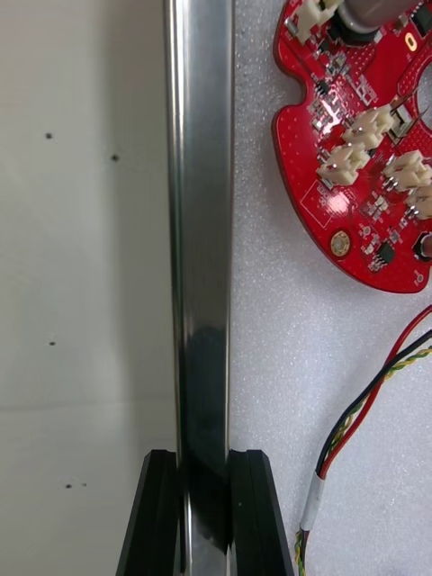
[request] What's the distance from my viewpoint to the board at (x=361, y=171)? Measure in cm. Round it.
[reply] 12
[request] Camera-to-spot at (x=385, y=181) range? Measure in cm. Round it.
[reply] 12
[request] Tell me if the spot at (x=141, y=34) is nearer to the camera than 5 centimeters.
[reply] Nope.
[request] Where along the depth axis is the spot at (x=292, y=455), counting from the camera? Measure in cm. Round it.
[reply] 15
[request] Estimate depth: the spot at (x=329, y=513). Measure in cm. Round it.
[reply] 17
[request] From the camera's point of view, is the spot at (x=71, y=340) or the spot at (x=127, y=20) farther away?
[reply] spot at (x=71, y=340)
